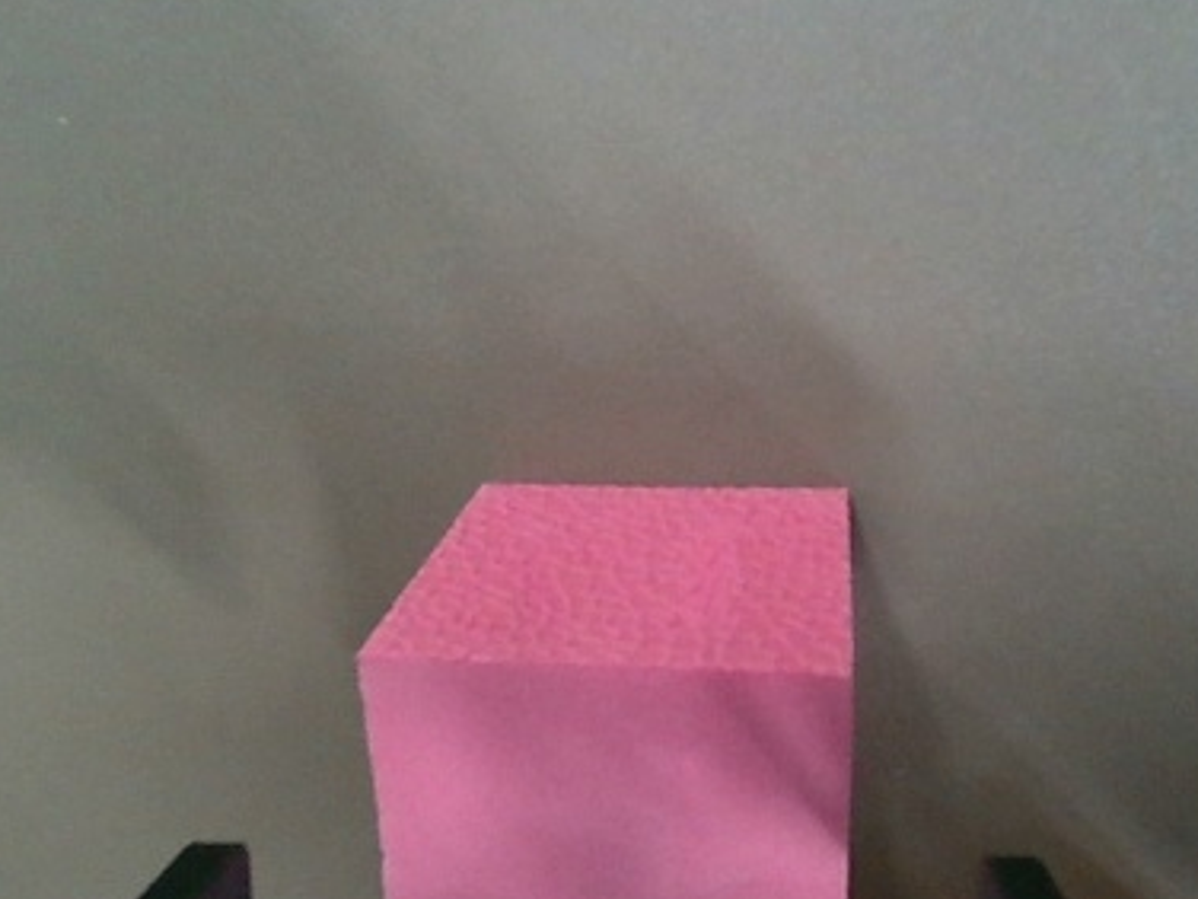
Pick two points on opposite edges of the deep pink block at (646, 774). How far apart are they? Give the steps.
Real span: about 5.8 cm
Edge pixels: (375, 771), (850, 778)
Span in pixels = sqrt((850 - 375)^2 + (778 - 771)^2) = 475 px
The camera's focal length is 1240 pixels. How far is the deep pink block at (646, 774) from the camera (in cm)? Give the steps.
Distance from the camera = focal length * real span / span in pixels = 1240 * 5.8 / 475 = 15.1 cm
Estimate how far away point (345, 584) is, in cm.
21.4
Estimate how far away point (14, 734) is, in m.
0.231
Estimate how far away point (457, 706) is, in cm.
15.0
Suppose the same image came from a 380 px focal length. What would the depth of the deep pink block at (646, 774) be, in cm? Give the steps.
Distance from the camera = focal length * real span / span in pixels = 380 * 5.8 / 475 = 4.6 cm
